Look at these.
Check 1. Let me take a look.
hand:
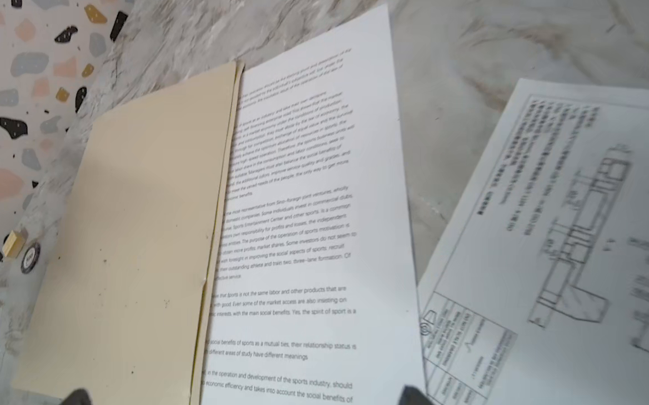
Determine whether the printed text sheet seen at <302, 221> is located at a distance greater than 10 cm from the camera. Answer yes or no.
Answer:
yes
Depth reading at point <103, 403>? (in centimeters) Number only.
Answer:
28.3
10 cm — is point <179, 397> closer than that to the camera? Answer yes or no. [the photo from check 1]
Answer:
no
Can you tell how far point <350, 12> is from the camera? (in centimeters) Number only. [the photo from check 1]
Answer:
32.6
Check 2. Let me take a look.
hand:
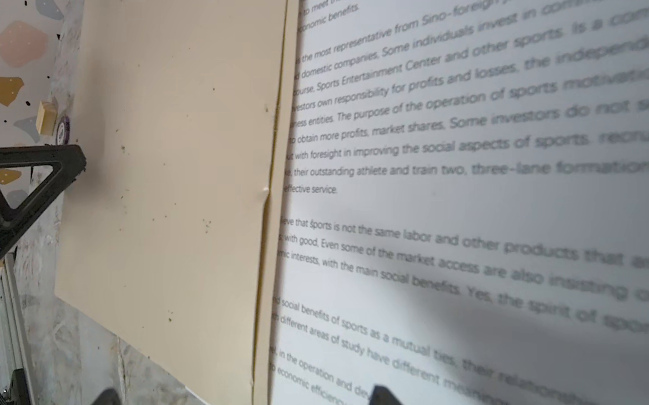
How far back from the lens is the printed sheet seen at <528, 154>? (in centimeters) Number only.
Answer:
10.7
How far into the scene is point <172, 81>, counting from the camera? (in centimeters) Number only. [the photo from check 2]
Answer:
20.6
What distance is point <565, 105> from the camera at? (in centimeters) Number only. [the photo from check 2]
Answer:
10.4
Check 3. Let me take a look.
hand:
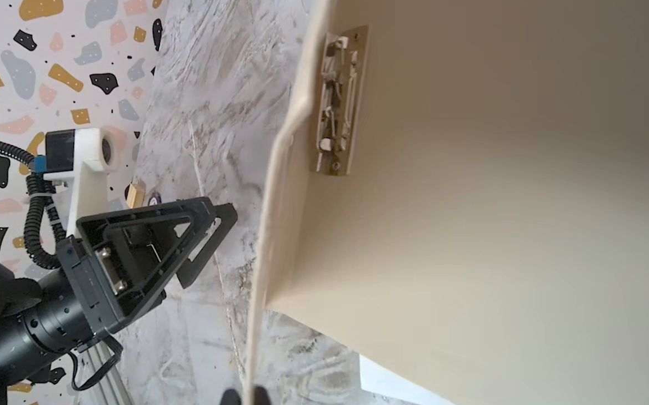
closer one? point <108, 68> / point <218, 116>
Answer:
point <218, 116>
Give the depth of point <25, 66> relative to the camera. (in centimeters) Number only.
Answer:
46.2
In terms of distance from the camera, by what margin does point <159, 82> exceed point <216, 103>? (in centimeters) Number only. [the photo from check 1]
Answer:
7.5
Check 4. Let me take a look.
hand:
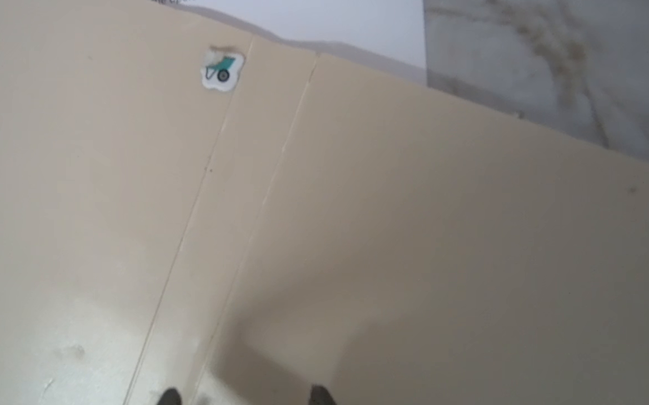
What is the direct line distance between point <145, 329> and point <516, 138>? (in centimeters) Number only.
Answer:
11.6
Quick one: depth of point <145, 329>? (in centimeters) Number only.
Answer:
10.7
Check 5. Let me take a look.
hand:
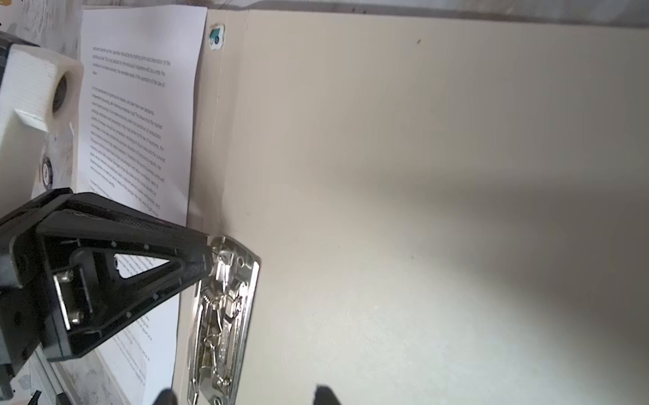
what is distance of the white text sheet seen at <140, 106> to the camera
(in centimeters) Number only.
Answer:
24.5
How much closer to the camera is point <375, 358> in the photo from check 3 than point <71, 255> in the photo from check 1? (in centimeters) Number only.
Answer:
18.3
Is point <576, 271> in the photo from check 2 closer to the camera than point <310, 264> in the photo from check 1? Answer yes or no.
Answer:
yes
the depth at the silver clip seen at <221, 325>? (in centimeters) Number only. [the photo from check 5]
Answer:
20.5
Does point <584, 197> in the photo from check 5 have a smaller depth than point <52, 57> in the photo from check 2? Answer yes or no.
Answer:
yes
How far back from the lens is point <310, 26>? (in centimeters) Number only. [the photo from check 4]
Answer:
11.3
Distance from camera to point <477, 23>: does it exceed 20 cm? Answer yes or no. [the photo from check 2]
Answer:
no
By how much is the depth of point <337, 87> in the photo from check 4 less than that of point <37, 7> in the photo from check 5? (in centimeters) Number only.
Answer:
28.7
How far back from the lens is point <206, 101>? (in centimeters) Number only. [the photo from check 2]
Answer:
18.6
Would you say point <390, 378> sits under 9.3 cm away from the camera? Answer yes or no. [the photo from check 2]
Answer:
no
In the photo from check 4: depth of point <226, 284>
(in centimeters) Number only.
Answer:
10.7
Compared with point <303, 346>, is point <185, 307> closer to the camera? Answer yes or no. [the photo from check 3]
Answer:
no
